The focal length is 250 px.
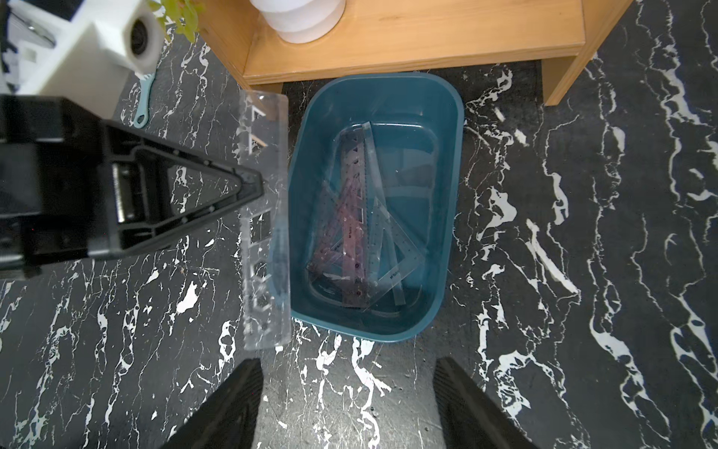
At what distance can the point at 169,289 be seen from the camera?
35.1cm

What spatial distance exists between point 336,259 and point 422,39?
0.768 ft

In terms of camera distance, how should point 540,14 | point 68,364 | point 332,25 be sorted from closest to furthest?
point 540,14, point 332,25, point 68,364

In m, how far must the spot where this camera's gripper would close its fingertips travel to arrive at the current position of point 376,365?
0.187

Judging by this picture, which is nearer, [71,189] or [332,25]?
[71,189]

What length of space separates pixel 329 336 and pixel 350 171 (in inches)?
7.29

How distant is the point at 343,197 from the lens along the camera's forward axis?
1.021ft

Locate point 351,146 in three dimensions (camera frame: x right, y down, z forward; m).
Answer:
(0.004, -0.097, 0.326)

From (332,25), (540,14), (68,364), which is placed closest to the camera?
(540,14)

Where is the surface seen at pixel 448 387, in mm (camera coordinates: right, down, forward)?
(34, 51, 85)

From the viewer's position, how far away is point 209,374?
305 millimetres

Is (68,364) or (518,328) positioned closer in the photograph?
(518,328)

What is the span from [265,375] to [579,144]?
16.27 inches

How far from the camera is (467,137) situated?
0.965ft

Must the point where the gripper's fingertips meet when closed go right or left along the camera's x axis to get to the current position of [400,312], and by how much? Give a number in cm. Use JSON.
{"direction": "right", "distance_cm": 5.3}

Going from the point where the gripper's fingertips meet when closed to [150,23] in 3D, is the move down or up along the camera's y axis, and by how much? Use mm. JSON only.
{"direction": "up", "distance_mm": 165}

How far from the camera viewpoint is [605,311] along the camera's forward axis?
8.78 inches

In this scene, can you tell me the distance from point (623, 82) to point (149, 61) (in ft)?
1.418

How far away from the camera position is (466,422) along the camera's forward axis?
0.245 feet

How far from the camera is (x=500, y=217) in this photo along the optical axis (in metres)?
0.264

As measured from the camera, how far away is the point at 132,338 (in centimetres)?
34.8

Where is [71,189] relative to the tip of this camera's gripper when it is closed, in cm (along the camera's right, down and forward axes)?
(-14.3, -6.9, 3.3)

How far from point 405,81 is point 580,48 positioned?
0.148 m

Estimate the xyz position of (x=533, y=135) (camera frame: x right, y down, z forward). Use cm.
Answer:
(20.3, -9.4, 27.5)

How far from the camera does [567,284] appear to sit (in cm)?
23.5

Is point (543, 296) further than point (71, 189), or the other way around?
point (543, 296)

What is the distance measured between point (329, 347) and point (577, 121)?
13.81 inches
